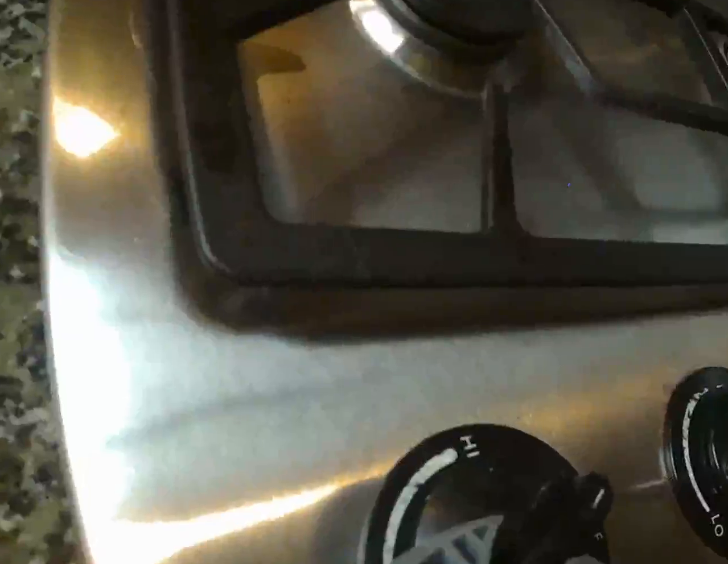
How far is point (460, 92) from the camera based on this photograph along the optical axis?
221 mm

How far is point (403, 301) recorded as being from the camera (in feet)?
0.478

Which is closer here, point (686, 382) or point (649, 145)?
point (686, 382)

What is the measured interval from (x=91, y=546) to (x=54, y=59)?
0.391 ft

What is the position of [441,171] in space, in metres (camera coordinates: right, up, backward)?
(0.026, 0.039, -0.198)

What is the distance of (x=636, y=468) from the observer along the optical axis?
147 millimetres

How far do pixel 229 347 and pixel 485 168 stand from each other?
83 mm

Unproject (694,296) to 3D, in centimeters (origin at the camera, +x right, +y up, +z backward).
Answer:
(12.0, -0.2, -18.6)

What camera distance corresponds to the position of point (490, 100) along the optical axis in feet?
0.556

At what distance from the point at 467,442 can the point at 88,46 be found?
5.57 inches

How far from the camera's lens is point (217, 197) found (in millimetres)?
121

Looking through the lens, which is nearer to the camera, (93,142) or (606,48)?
(93,142)

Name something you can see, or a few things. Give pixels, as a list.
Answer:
- stove knob (565, 513)

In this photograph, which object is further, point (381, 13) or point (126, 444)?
point (381, 13)

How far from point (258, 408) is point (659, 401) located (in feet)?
0.407

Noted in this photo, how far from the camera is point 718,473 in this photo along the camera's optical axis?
0.146m

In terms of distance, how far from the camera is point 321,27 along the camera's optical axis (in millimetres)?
216

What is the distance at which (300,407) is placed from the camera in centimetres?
12.8
